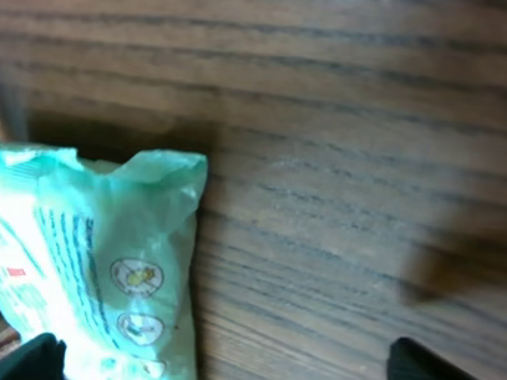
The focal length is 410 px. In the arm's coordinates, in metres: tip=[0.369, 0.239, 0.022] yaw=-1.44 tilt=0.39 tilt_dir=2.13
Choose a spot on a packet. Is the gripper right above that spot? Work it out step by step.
Packet: pixel (79, 261)
Where the gripper would land: (270, 280)
Offset right in the picture ≈ -0.040 m
Offset up in the picture ≈ 0.017 m
Picture right, in the arm's axes = (cos(yaw), sin(yaw)) = (cos(-1.44), sin(-1.44)) = (0.130, -0.991)
Picture up, in the arm's axes = (-sin(yaw), cos(yaw)) = (0.991, 0.130)
Move = offset right · picture right + offset up · picture up = -0.040 · (0.130, -0.991) + 0.017 · (0.991, 0.130) = (0.012, 0.042) m
New position = tip + move = (0.369, 0.239) + (0.012, 0.042) = (0.381, 0.281) m
Length of the move = √(0.012² + 0.042²) = 0.044 m
Lined up (within 0.02 m)? 0.044 ≥ 0.02, so no
